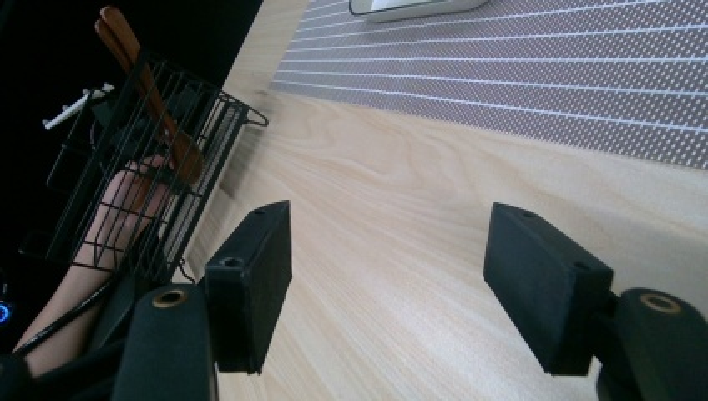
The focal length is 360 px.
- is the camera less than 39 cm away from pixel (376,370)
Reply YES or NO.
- YES
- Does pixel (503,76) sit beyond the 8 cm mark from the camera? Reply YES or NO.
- YES
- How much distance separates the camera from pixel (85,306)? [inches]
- Depth: 18.4 in.
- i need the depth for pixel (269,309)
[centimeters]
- Roughly 8.3 cm from the viewpoint.
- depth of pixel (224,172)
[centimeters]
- It's about 44.8 cm away.
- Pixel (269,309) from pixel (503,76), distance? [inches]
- Approximately 6.5 in.
